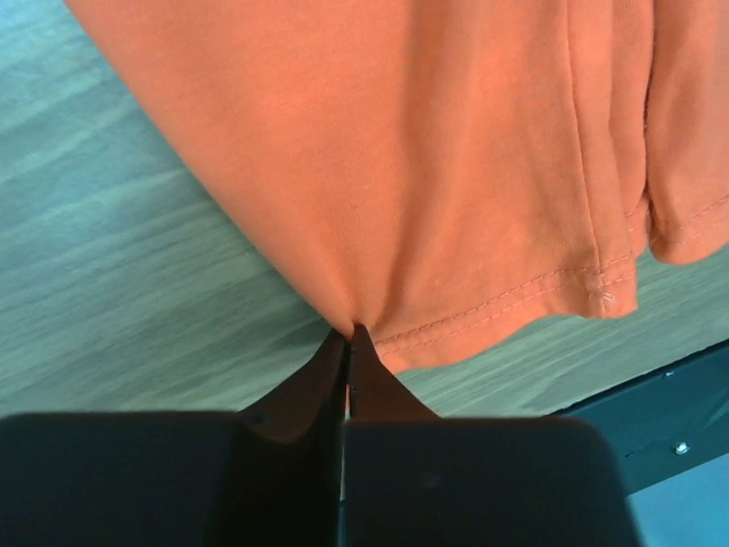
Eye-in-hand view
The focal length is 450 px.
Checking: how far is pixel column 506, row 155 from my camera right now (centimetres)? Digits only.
12.1
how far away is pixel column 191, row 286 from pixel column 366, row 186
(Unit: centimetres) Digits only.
5.7
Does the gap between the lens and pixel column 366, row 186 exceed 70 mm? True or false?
True.
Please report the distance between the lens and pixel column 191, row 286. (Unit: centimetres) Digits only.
12.6
